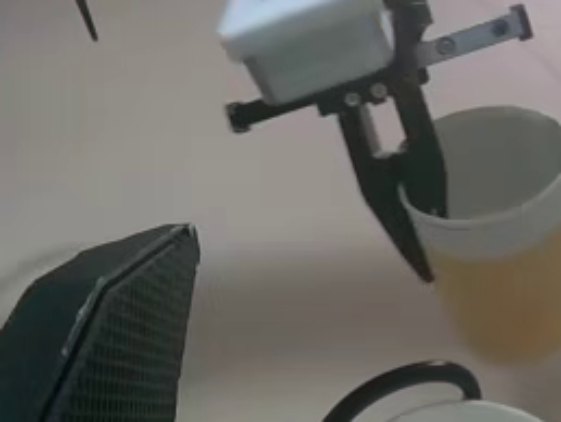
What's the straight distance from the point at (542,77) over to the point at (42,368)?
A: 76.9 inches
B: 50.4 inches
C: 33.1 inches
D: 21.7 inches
D

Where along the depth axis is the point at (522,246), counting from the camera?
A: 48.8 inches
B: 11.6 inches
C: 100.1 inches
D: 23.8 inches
B

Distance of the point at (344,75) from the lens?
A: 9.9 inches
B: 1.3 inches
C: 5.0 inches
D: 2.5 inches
A

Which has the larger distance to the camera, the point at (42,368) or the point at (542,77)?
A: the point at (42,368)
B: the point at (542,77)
B

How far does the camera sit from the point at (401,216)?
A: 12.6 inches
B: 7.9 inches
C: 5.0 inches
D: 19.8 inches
A

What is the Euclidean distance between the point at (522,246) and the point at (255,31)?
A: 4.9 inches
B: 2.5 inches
A

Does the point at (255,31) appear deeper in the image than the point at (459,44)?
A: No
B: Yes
A

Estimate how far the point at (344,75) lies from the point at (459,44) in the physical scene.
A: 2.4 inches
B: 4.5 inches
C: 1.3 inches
A

